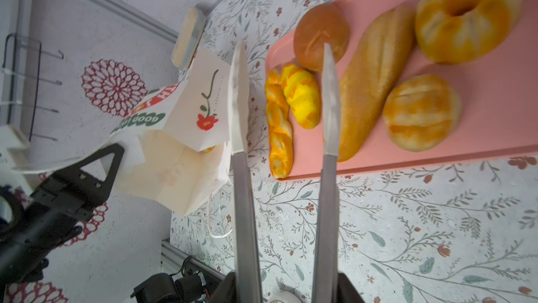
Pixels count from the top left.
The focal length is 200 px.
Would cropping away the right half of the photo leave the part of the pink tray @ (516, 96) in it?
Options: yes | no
no
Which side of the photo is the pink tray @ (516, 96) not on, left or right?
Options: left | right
left
